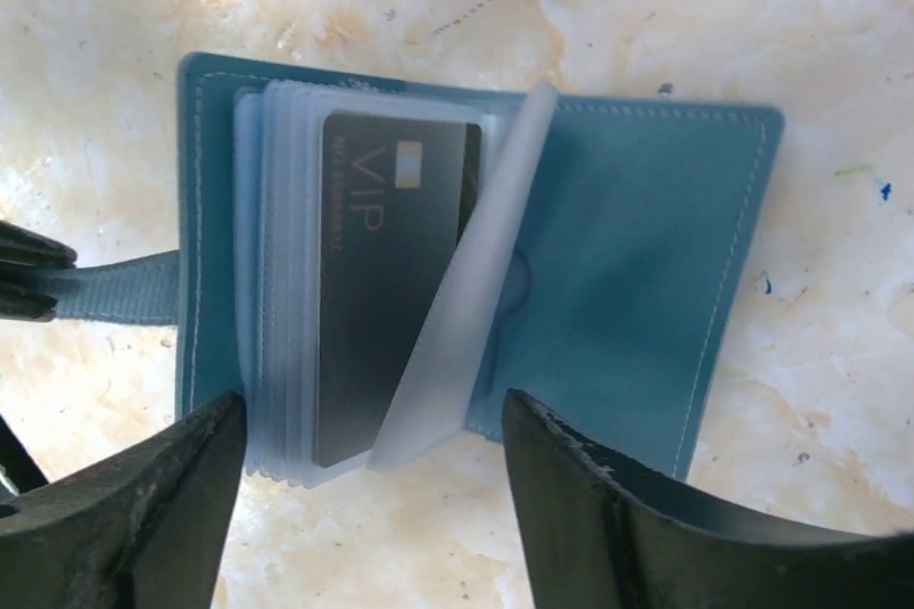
How much lateral travel brings the tool tip in line with the card holder seen at [653, 169], in inches? Use signs: + is right. Answer: 3.0
how far to the dark card seen at [399, 175] from the fingertips
In inches, please. Answer: 2.2
Would the hand remain short of the card holder seen at [653, 169] following a 1 in forward move along its axis? Answer: Yes
